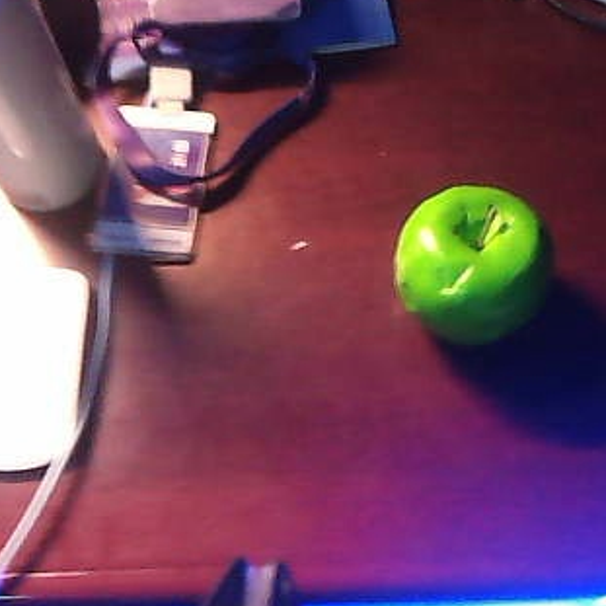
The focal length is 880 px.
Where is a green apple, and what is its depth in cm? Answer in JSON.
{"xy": [472, 264], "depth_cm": 43.0}
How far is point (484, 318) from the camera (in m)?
0.434
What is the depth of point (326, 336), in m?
0.488
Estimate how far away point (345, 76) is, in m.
0.584
